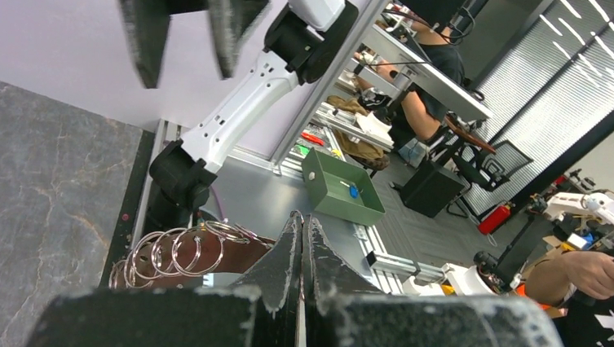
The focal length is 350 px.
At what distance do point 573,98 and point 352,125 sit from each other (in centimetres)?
356.0

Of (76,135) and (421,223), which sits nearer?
(76,135)

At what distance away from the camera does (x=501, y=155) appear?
386.6 centimetres

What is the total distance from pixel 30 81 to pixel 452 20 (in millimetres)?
927

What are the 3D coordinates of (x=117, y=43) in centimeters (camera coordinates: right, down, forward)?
(-36.7, -25.3, 68.4)

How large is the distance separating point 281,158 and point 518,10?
455.8 centimetres

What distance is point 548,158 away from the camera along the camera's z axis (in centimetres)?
373.5

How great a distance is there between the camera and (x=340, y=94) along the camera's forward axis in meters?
1.65

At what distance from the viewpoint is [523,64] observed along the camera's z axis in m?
4.15

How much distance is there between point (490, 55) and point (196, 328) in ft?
16.57

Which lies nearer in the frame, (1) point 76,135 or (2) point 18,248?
(2) point 18,248

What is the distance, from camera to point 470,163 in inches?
153.94

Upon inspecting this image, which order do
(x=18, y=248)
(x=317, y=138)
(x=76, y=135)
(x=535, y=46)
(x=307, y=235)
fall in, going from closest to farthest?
(x=307, y=235) < (x=18, y=248) < (x=76, y=135) < (x=317, y=138) < (x=535, y=46)

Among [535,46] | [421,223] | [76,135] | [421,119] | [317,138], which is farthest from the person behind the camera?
[535,46]

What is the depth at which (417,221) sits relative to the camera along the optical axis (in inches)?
122.68

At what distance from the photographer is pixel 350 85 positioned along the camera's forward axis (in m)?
1.65

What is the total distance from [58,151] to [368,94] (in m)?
1.27

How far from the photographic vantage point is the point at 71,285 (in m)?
0.44

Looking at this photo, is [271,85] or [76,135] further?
[76,135]

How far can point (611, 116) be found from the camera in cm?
341.9

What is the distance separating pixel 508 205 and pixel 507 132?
90.5 cm

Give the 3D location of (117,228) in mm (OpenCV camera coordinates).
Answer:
(-291, 84, 535)

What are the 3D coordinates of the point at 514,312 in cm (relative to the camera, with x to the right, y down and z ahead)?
(1.9, 1.3, 3.2)
